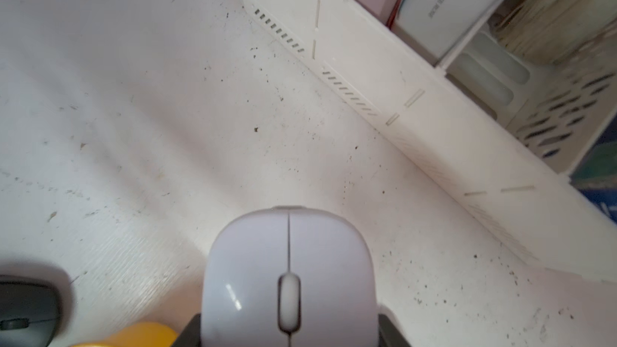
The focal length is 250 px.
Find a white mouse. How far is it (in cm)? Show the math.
Position in the image: (290, 332)
Edge pixels: (202, 309), (377, 309)
Span in the image = 377 - 202 = 175 px
Real span ≈ 5.7 cm
Depth = focal length · real span / span in the image = 250 · 5.7 / 175 = 8.1 cm
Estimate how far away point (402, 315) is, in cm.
20.9
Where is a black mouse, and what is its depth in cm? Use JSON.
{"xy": [4, 310], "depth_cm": 19.2}
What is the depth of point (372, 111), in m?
0.20
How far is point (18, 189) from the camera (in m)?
0.22
